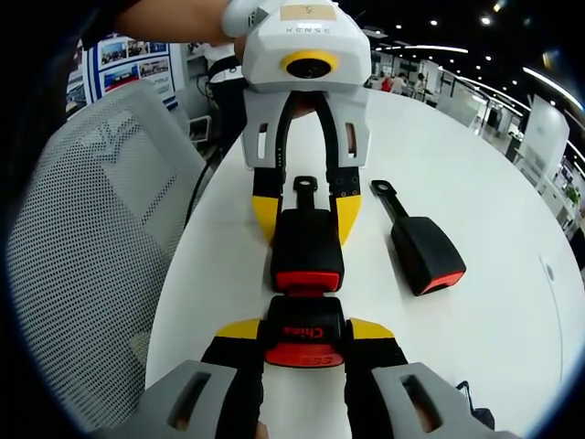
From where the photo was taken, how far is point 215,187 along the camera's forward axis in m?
0.244

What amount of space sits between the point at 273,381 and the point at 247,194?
201mm

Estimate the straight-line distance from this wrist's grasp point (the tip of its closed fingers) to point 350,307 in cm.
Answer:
3.7

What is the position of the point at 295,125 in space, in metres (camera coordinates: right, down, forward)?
(-0.008, -0.231, 0.401)

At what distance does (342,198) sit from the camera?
0.507 feet

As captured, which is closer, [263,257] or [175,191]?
[263,257]

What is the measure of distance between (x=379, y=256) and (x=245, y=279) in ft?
0.398

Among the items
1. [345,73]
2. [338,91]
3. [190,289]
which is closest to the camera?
[345,73]

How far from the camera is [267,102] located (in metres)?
0.122

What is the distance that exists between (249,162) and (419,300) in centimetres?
18.2

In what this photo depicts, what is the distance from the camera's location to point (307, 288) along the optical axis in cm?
13.2

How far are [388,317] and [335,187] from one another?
114 millimetres

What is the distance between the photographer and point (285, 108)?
13.3 cm

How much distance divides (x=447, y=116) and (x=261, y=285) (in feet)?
4.702

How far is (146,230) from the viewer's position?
0.170m

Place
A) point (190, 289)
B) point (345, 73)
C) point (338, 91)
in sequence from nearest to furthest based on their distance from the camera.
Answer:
point (345, 73), point (338, 91), point (190, 289)

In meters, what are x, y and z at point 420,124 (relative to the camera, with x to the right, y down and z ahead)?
(0.419, -0.355, 0.508)

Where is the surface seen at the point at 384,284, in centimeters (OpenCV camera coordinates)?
(7.2, 4.9, 14.8)

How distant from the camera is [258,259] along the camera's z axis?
16.8cm

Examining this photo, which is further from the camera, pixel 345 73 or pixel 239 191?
pixel 239 191

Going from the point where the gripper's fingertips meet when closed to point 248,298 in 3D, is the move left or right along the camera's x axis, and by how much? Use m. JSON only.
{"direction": "left", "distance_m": 0.044}

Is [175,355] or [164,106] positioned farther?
[164,106]

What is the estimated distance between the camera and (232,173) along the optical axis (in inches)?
10.44

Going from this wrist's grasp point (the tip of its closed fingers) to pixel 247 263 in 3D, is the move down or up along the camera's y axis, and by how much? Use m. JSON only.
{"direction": "up", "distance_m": 0.029}

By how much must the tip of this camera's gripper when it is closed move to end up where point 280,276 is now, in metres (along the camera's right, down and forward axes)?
(-0.017, -0.028, 0.002)

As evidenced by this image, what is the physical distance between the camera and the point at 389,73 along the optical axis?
11.896 feet

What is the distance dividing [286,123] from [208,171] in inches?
7.42
